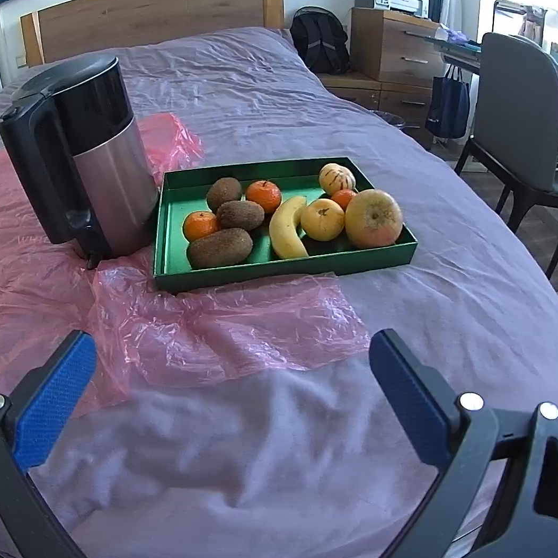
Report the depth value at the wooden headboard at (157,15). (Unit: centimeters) Close to 146 centimeters.
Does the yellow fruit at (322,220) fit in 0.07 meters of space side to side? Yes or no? Yes
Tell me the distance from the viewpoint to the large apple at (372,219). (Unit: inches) It's roughly 13 inches from the lens.
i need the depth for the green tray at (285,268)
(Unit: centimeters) Approximately 33 centimeters.
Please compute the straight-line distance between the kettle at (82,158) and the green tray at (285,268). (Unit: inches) approx 9 inches
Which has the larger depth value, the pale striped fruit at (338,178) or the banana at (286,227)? The pale striped fruit is the farther one.
